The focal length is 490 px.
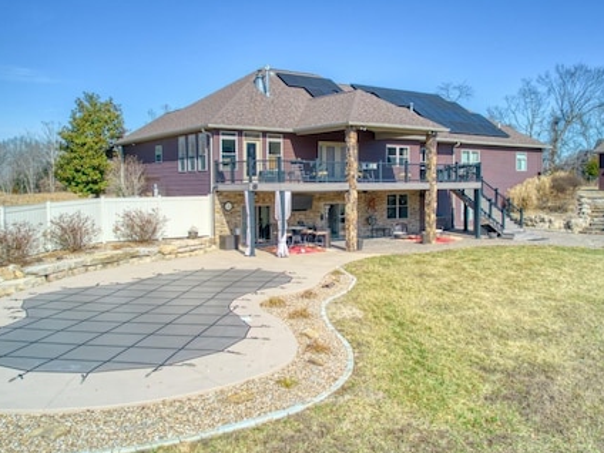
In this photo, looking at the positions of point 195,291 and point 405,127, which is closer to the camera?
point 195,291

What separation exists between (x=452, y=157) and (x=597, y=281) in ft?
46.0

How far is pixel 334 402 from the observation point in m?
6.04

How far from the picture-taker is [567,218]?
24.9 m

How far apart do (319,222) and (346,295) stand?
1022cm

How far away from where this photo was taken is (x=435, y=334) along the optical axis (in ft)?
29.2

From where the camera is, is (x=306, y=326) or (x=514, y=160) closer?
(x=306, y=326)

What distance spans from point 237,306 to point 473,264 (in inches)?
340

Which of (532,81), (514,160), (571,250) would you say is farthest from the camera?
(532,81)

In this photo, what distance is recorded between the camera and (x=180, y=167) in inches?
853

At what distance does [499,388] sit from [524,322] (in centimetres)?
346

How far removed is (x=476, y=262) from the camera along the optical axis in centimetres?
1579

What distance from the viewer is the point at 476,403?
615cm

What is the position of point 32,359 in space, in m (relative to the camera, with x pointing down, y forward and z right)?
(1.95, 7.31, -3.96)

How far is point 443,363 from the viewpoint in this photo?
7.45 meters

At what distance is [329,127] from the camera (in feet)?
61.2

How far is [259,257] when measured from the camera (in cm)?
1729

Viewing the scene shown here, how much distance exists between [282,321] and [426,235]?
41.7 feet

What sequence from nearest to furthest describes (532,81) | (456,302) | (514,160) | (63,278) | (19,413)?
(19,413)
(456,302)
(63,278)
(514,160)
(532,81)

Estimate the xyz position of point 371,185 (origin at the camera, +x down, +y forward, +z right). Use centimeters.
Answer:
(-161, 1927, 274)

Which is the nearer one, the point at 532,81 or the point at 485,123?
the point at 485,123

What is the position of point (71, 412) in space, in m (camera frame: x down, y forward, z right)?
(2.10, 5.62, -2.60)

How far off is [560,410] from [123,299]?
884 centimetres
